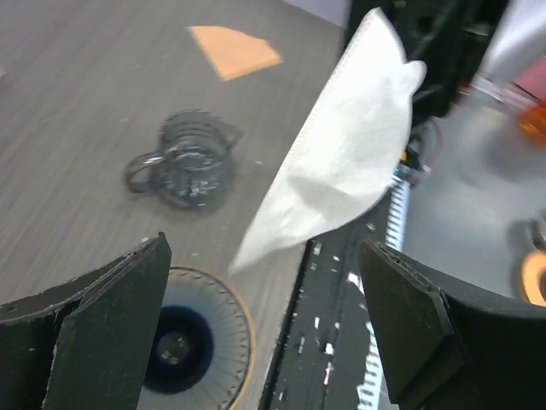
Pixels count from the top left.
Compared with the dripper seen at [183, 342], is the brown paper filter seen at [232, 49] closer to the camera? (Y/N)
N
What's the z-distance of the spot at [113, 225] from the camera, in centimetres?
39.8 centimetres
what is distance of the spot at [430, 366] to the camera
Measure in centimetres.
8.5 centimetres
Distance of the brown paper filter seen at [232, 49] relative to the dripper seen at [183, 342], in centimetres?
44.6 centimetres
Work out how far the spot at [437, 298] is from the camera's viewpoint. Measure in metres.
0.081 metres
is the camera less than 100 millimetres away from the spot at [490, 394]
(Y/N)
Y
